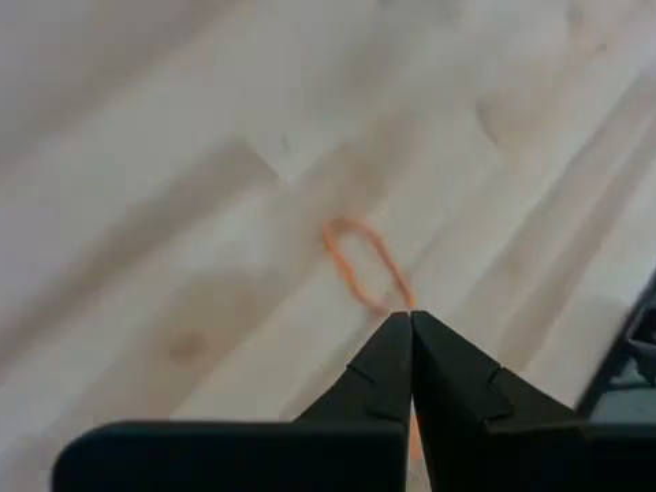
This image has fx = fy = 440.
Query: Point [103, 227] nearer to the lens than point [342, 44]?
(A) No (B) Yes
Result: B
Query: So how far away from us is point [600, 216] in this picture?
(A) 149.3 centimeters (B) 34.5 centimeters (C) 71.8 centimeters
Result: B
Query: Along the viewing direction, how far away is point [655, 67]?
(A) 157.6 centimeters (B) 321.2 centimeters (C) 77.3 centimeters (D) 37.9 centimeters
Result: D
